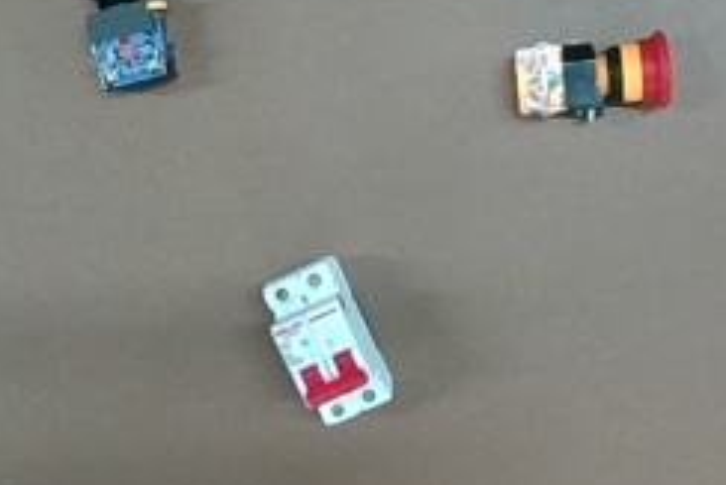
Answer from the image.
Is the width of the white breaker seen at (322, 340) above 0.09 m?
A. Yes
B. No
B
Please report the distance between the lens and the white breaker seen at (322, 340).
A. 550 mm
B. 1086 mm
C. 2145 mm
A
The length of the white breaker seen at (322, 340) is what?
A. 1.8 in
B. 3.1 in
B
